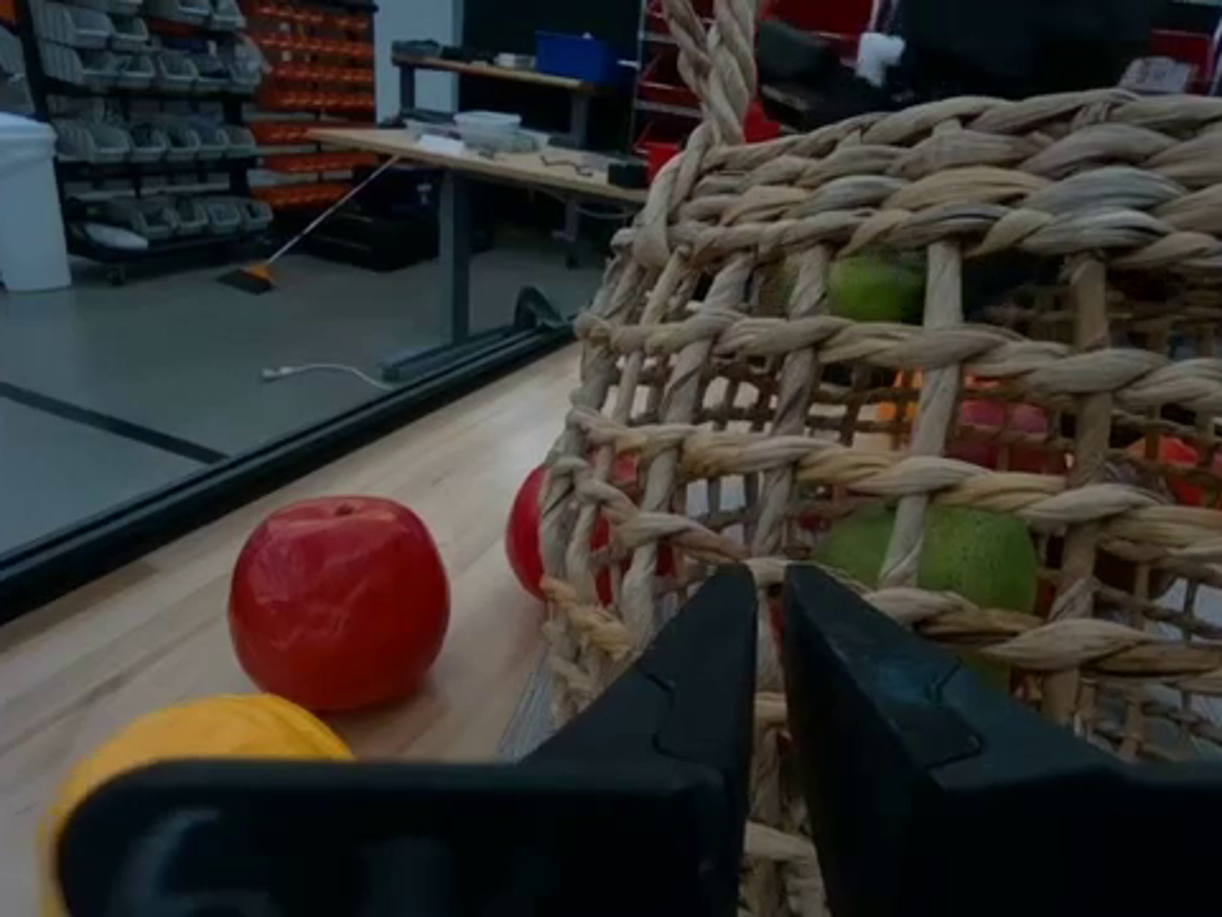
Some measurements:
A vertical line starts at the photo's centre and slides sideways. To cross the red apple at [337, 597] before reaching a side edge, which way should it slide, left or right?
Answer:
Left.
In a vertically flipped version of this photo, is the red apple on the right or left?
Answer:
Left.
